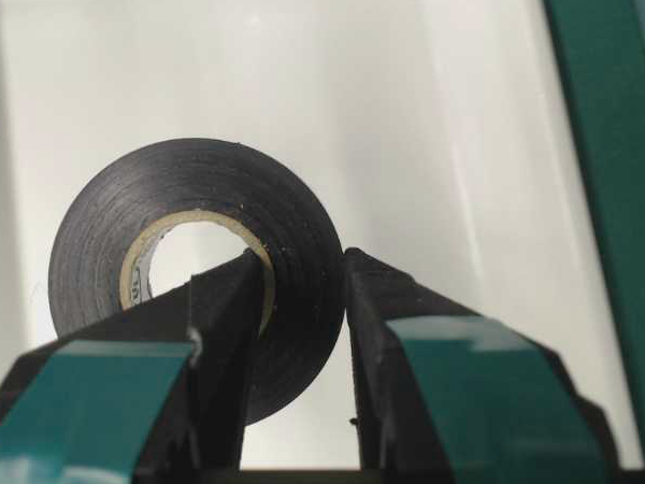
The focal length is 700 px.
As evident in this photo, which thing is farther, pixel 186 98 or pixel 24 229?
pixel 186 98

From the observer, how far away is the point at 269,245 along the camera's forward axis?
14.8 cm

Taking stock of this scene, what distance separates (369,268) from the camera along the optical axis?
0.442 ft

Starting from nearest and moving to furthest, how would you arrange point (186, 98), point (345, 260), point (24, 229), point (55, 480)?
point (55, 480) → point (345, 260) → point (24, 229) → point (186, 98)

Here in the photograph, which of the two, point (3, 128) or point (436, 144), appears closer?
point (3, 128)

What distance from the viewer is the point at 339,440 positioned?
23.5 centimetres

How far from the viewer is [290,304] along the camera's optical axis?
0.15 m

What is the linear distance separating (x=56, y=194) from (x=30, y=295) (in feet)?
0.11

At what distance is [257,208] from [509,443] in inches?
3.29

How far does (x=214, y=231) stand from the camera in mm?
243

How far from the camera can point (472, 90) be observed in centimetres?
26.7

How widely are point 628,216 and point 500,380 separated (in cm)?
22.7

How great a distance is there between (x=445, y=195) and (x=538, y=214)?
35 mm

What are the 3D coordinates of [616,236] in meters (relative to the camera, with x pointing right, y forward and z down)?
(0.118, 0.279, -0.002)

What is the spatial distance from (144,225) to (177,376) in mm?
67

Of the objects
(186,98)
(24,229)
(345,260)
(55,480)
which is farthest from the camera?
(186,98)

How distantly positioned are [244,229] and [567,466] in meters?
0.09

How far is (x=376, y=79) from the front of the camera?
0.27 metres

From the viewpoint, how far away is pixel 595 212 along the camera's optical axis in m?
0.28

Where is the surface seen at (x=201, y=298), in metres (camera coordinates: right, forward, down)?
(-0.020, 0.114, 0.009)

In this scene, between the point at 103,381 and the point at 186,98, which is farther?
the point at 186,98

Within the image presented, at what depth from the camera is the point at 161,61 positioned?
0.25 metres

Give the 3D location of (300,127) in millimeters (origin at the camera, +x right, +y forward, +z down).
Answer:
(-8, 258, -42)
